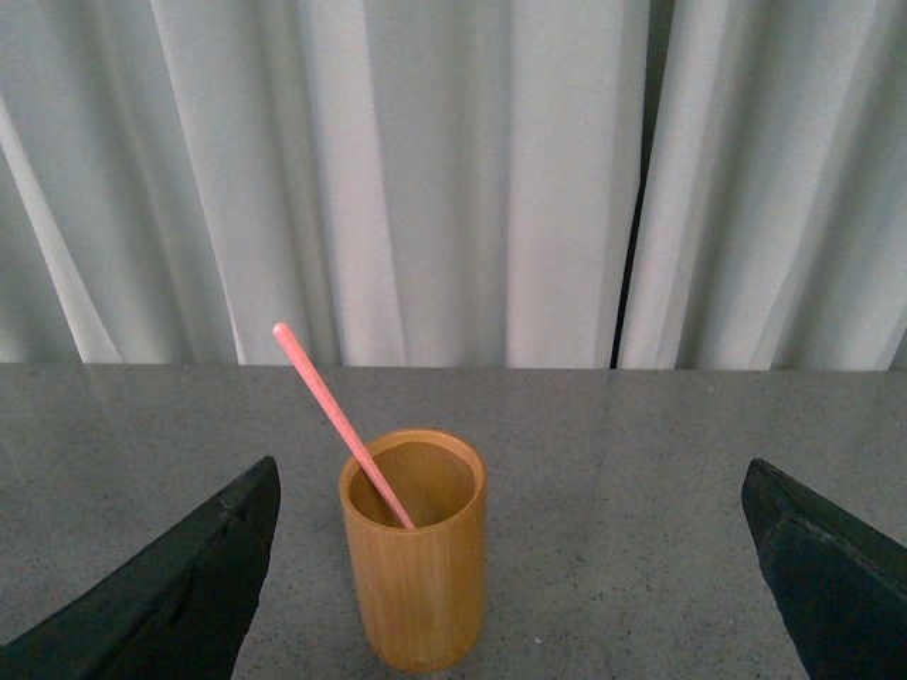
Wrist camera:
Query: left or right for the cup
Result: left
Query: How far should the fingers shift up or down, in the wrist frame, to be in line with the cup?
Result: down by 7.1 inches
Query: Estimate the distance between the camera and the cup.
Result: 11.5 inches
